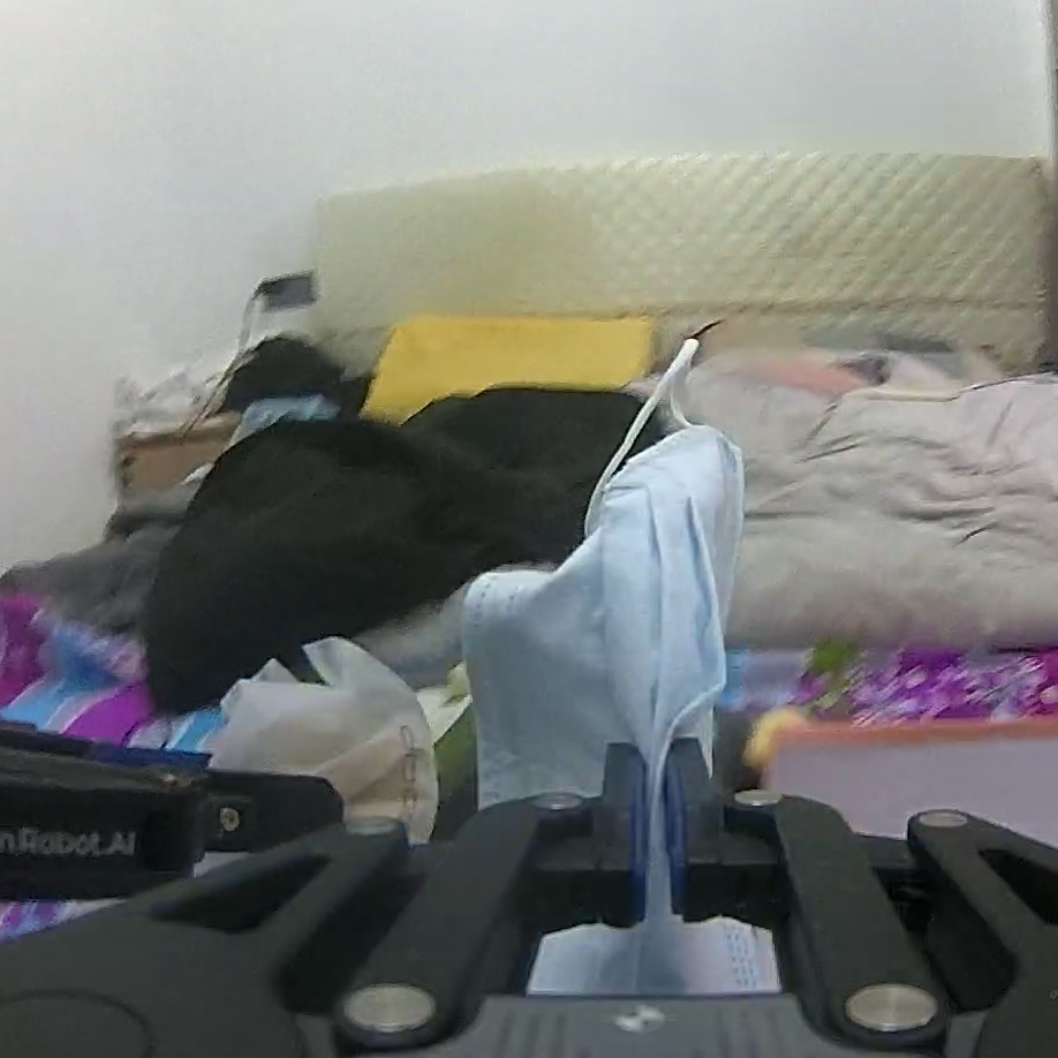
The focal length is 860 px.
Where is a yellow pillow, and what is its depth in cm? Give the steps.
Position in the image: (514, 357)
Opposite edges: (373, 374), (652, 332)
Span in the image = √((652 − 373)² + (374 − 332)²) = 282 px
Physical span ≈ 64.4 cm
Depth = focal length × physical span ÷ span in the image = 860 × 64.4 ÷ 282 = 196.4 cm
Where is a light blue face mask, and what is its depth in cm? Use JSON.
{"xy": [618, 605], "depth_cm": 15.8}
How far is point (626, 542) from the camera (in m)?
0.164
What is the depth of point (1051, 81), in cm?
167.2
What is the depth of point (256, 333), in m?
2.080
